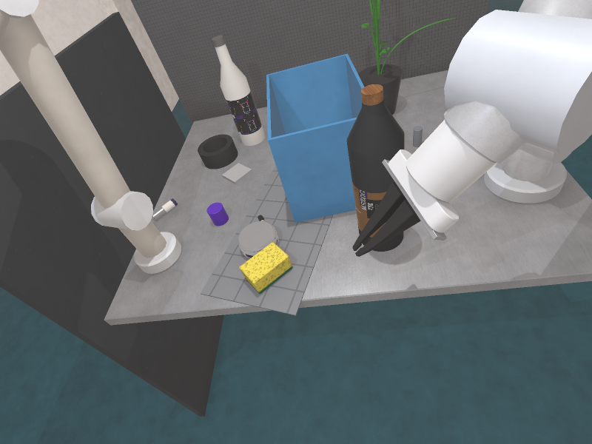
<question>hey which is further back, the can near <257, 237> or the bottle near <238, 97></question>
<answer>bottle</answer>
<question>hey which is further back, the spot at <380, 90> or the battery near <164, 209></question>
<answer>battery near <164, 209></answer>
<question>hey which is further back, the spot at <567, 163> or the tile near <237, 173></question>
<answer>spot at <567, 163></answer>
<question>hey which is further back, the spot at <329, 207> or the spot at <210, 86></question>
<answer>spot at <210, 86></answer>
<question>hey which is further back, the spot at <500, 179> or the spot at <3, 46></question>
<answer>spot at <500, 179></answer>
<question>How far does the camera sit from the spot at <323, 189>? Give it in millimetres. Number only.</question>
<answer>699</answer>
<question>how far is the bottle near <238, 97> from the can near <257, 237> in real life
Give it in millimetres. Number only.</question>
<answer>443</answer>
